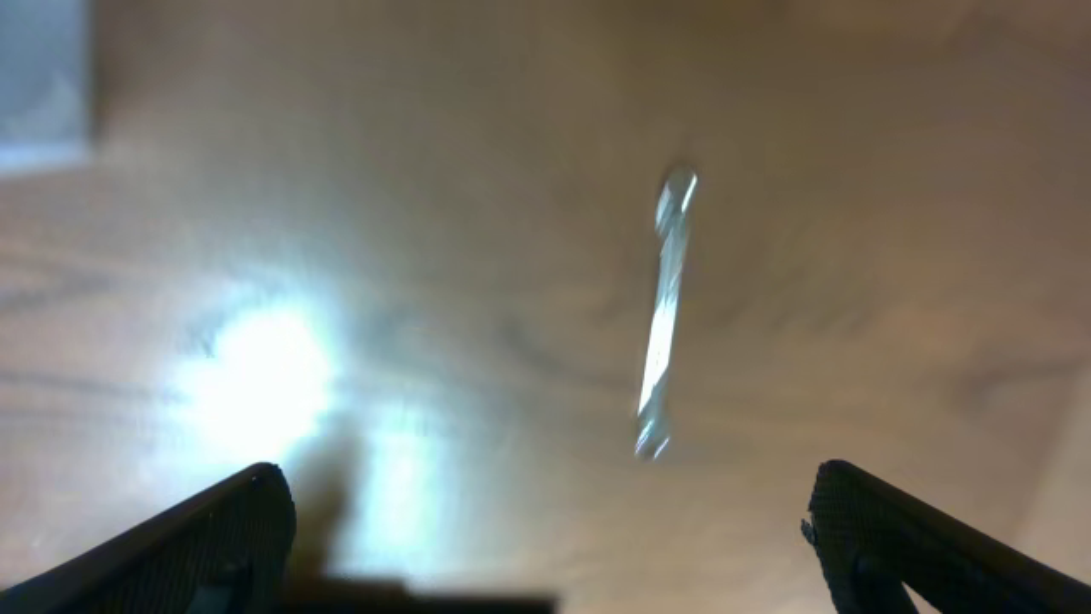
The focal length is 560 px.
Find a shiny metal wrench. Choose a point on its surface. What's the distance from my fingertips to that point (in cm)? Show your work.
Where the fingertips would meet: pixel (539, 507), depth ~ 9.5 cm
Shiny metal wrench: pixel (672, 212), depth ~ 30.9 cm
Ahead = object depth - fingertip depth = 30.9 - 9.5 = 21.4 cm
Right of the fingertips ~ 7.4 cm
Down from the fingertips ~ -8.6 cm
Total distance = sqrt(ahead**2 + right**2 + down**2) = sqrt(21.4**2 + 7.4**2 + (-8.6)**2) = 24.2 cm
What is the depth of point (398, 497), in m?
0.342
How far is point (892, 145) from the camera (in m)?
0.313
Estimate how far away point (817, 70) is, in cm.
29.6
